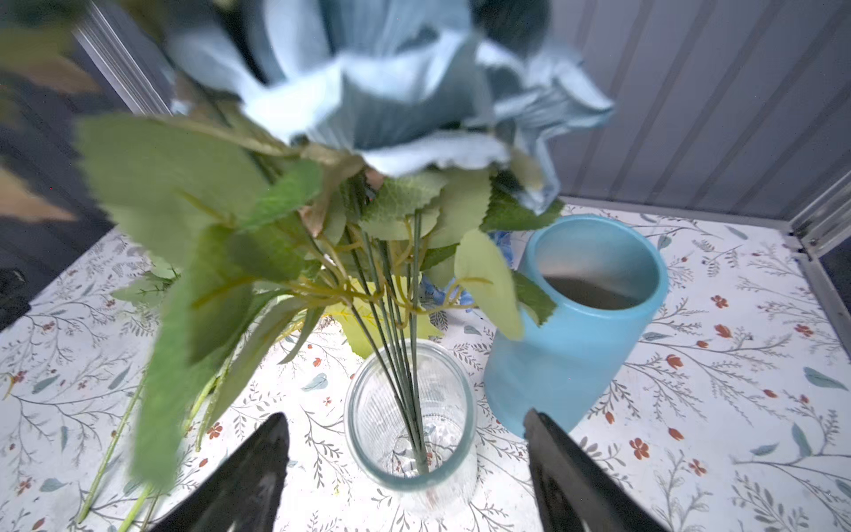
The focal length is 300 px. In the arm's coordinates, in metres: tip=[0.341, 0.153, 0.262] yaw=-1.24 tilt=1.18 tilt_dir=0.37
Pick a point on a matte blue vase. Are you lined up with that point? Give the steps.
Matte blue vase: at (595, 264)
Where the gripper would land if it went straight down: (433, 499)
Error right in the image ≈ 0.124 m
Error up in the image ≈ 0.108 m
Image right, in the arm's axes = (cos(yaw), sin(yaw)) = (cos(-1.24), sin(-1.24)) = (0.325, -0.946)
Image up, in the arm's axes = (-sin(yaw), cos(yaw)) = (0.946, 0.325)
Move = error right × image right + error up × image up = 0.124 × (0.325, -0.946) + 0.108 × (0.946, 0.325) = (0.142, -0.082) m
New position = tip + move = (0.341, 0.153) + (0.142, -0.082) = (0.483, 0.071) m
Distance to move = √(0.142² + (-0.082)²) = 0.164 m
Lined up (within 0.02 m)? 0.164 ≥ 0.02, so no
